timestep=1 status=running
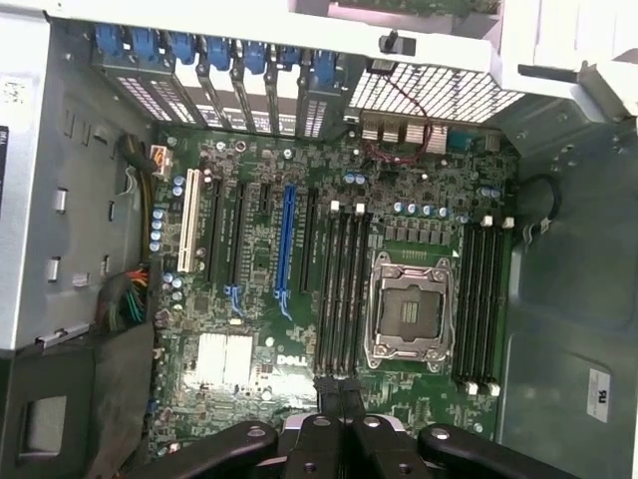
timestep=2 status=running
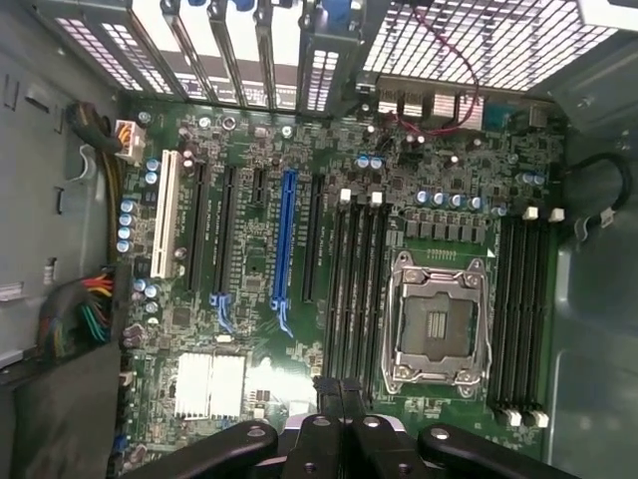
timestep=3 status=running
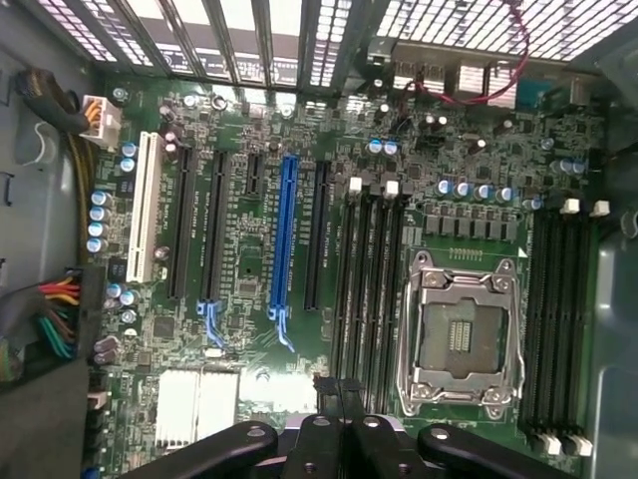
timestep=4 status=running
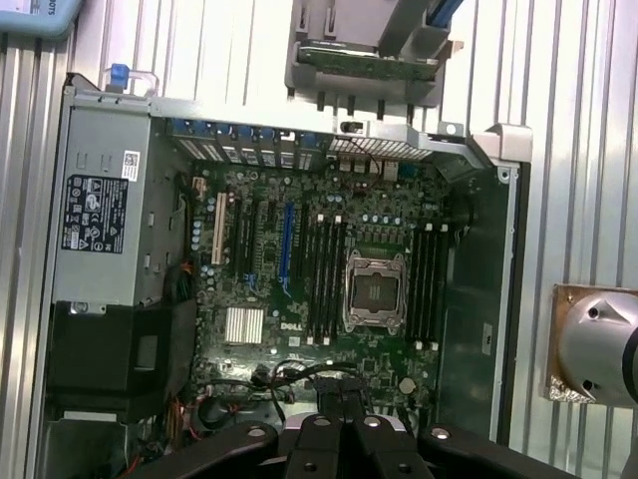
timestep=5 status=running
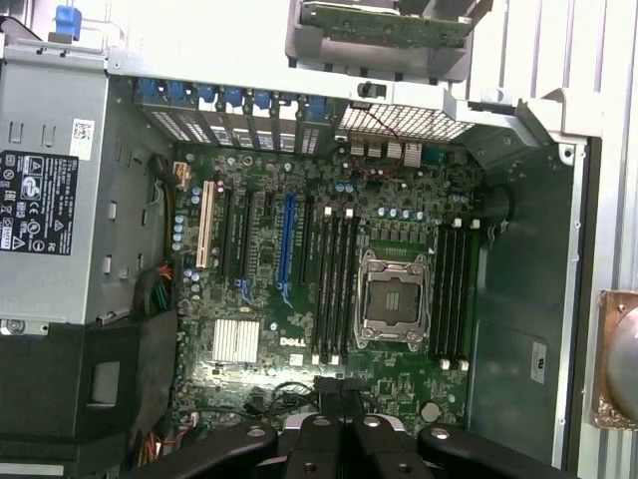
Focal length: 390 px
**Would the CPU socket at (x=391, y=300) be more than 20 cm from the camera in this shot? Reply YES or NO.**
YES

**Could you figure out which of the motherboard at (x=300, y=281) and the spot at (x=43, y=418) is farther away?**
the motherboard at (x=300, y=281)

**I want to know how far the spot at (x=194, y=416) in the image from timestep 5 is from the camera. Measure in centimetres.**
39.5 cm

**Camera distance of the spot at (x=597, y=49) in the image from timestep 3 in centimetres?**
20.3 cm

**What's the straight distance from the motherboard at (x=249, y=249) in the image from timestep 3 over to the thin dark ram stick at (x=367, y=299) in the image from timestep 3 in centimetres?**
7.8 cm

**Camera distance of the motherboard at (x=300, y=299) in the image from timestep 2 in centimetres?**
28.1 cm

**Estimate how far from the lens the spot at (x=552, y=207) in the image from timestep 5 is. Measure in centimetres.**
30.6 cm

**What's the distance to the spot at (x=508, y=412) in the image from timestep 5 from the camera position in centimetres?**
34.6 cm

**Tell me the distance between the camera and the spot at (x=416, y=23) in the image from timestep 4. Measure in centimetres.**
43.8 cm

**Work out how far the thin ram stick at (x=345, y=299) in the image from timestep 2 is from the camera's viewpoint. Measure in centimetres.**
28.2 cm

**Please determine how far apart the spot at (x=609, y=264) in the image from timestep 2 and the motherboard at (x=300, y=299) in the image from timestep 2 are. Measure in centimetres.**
20.6 cm

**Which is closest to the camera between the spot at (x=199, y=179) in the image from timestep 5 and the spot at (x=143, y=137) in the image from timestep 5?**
the spot at (x=143, y=137) in the image from timestep 5

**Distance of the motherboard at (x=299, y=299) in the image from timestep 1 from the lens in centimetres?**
34.4 cm

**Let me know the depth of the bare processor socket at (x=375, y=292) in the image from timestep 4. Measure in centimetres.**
49.3 cm

